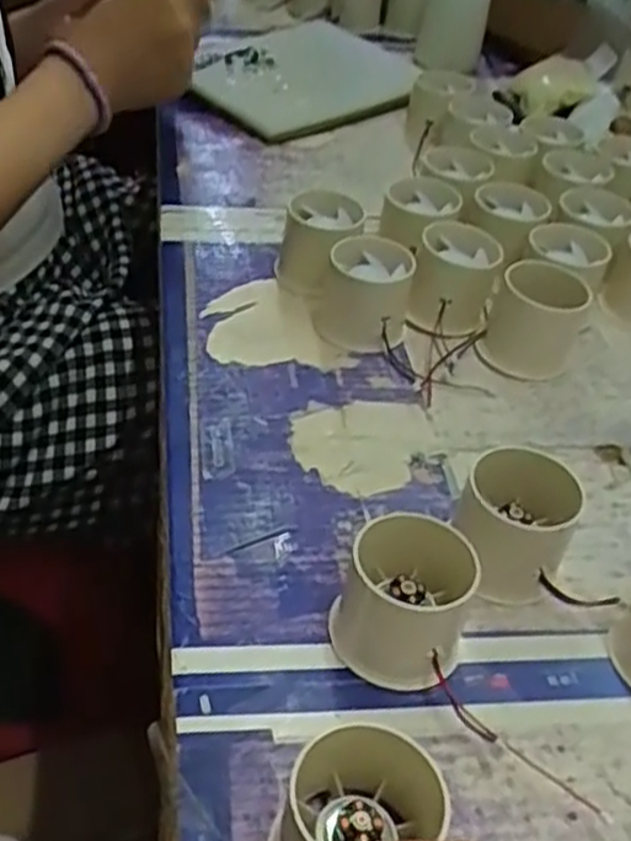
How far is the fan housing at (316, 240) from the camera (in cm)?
57.4
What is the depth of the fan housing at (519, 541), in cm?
39.5
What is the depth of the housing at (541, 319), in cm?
51.9
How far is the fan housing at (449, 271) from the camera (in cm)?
55.5
